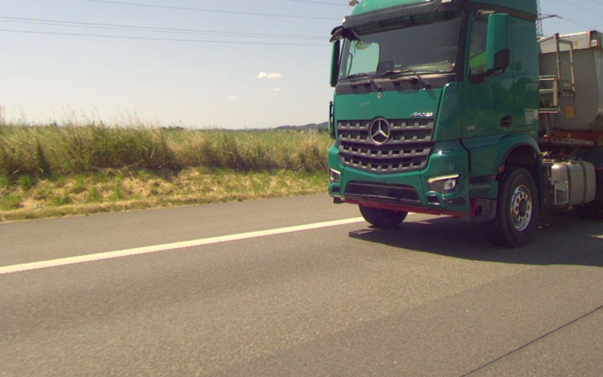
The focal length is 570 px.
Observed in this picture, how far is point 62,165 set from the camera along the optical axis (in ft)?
43.5

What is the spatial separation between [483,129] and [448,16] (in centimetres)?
156

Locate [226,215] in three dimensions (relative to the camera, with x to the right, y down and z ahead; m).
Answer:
(-1.38, 0.46, 10.46)

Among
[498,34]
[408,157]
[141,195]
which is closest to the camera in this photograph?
[498,34]

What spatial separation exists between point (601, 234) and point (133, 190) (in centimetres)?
960

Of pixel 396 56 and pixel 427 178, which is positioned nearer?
pixel 427 178

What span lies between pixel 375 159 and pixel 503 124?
1.75 meters

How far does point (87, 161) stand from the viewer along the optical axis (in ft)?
44.7

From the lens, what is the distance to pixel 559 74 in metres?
9.38

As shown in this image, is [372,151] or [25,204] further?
[25,204]

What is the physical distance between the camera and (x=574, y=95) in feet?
31.4

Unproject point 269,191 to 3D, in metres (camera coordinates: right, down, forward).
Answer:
(-0.80, 0.05, 13.91)

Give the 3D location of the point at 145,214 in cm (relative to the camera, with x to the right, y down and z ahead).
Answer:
(-285, 45, 1040)

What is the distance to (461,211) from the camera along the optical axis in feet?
24.9

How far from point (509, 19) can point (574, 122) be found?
13.7 ft

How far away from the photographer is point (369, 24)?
8394mm

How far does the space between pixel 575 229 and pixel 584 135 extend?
274 centimetres

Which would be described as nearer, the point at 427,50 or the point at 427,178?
the point at 427,178

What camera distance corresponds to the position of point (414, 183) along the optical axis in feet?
24.8

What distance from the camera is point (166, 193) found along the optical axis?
45.2ft

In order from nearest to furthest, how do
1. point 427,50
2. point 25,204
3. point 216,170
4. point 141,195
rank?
point 427,50 → point 25,204 → point 141,195 → point 216,170

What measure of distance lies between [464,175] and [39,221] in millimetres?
6773

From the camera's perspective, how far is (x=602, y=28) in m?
9.52
